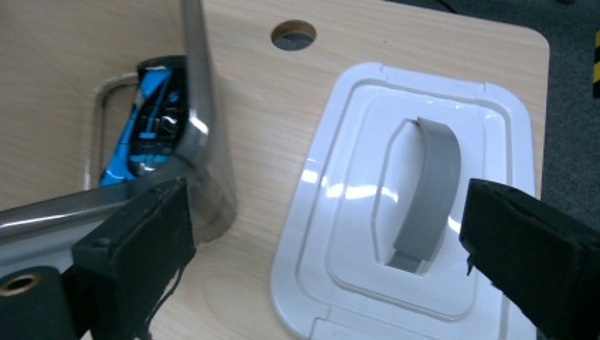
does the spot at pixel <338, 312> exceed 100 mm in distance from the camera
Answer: yes
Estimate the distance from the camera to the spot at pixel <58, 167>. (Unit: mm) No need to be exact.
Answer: 275 mm
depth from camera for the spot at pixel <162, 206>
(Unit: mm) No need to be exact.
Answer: 72 mm
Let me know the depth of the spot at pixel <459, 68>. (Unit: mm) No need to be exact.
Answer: 296 mm
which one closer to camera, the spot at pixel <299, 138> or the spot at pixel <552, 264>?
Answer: the spot at pixel <552, 264>
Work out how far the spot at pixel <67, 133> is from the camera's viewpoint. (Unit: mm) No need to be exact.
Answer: 292 mm
